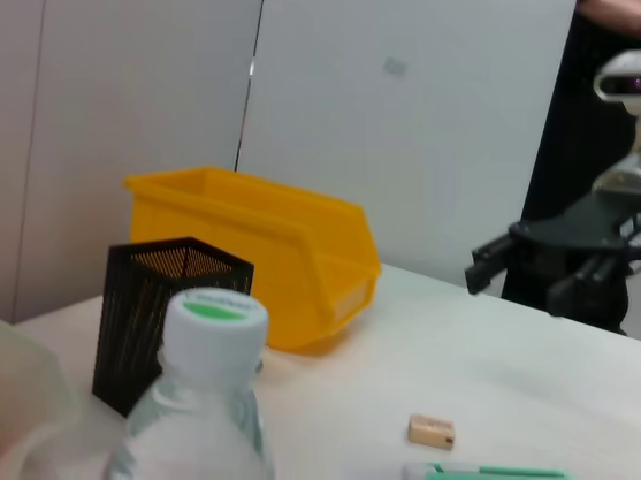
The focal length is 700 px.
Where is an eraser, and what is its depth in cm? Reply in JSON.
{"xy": [432, 429], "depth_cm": 50.5}
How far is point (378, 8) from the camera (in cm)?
90.4
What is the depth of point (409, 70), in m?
0.907
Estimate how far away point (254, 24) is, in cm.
94.1
